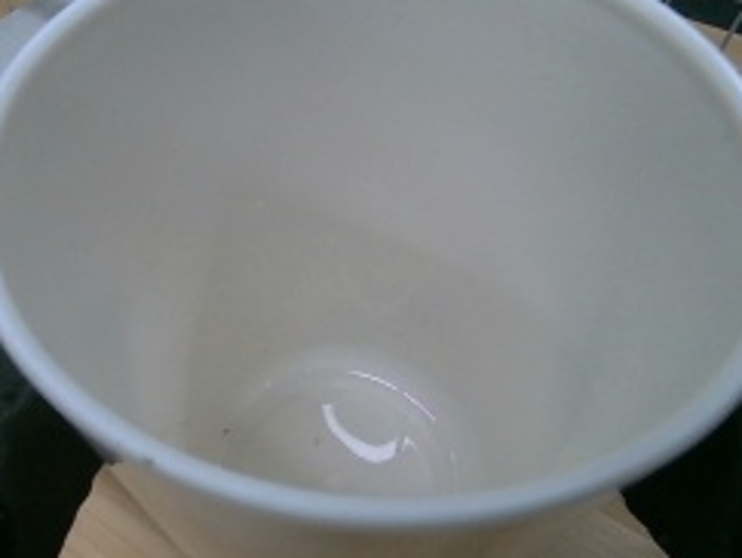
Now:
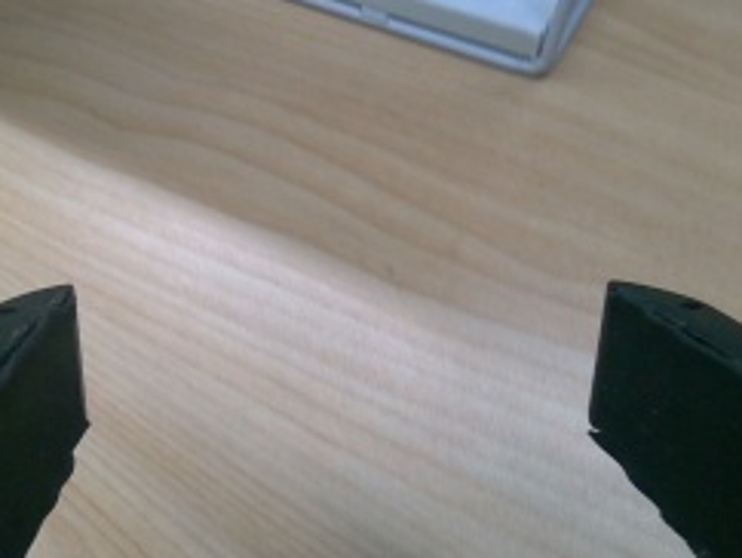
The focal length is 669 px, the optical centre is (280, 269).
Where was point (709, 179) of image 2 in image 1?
out of view
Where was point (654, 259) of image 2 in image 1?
out of view
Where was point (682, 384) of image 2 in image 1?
on the gripper
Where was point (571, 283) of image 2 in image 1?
out of view
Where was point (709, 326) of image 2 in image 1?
on the gripper
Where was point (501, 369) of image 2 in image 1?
out of view
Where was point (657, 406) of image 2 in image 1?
on the gripper
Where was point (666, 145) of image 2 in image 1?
out of view
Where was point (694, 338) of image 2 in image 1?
on the gripper
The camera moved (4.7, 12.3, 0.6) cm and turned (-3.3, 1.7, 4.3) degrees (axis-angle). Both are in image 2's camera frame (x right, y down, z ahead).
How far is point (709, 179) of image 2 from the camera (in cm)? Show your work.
In image 1: out of view, so can't triangulate
Estimated depth ≈ 18.6 cm
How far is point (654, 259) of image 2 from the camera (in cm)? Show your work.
In image 1: out of view, so can't triangulate
Estimated depth ≈ 17.3 cm
